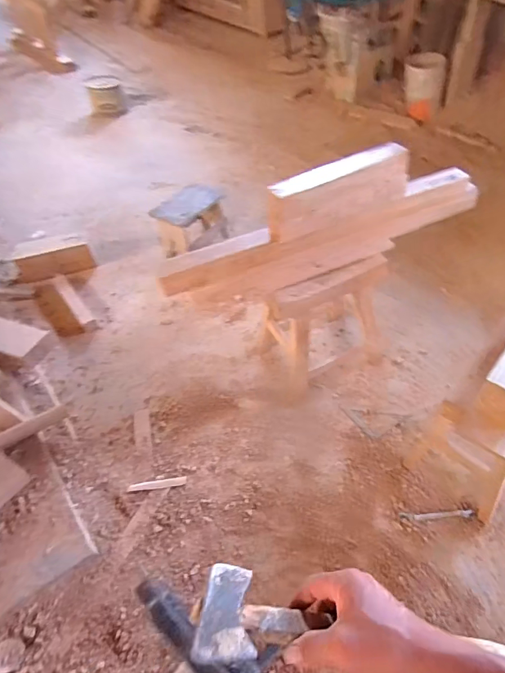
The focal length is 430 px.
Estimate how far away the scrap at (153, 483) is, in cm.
157.7
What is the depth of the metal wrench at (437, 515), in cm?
149.9
